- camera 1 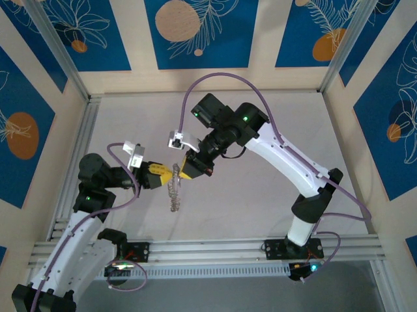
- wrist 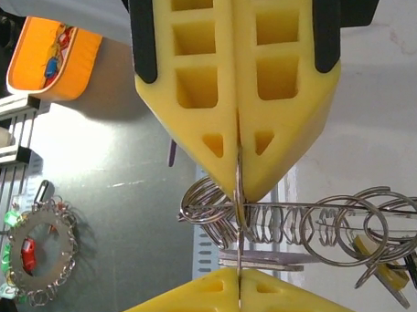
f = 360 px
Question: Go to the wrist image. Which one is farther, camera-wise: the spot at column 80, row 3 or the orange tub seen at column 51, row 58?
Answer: the orange tub seen at column 51, row 58

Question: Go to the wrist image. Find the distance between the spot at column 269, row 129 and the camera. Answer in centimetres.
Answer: roughly 9 centimetres

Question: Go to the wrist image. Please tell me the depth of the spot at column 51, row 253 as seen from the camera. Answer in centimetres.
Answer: roughly 60 centimetres

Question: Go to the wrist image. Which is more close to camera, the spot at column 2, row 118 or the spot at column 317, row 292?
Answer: the spot at column 317, row 292

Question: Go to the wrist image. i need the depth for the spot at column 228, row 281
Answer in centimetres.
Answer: roughly 8 centimetres

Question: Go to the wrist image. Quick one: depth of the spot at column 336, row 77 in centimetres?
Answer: roughly 8 centimetres

